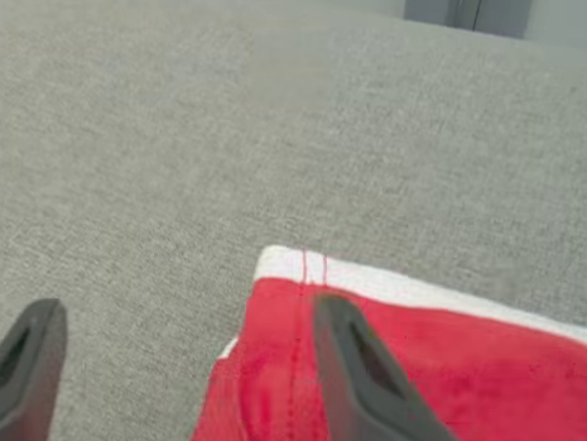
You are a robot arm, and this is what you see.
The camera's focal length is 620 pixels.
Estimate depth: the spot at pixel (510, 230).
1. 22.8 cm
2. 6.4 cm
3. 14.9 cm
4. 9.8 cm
1
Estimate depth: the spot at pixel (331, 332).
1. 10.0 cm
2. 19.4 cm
1
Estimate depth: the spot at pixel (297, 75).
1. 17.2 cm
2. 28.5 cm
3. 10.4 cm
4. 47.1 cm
2
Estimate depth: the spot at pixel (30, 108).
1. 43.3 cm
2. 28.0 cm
2
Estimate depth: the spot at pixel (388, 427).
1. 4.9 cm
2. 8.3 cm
2
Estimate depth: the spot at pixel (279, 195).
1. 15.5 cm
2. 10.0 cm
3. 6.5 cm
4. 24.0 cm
4
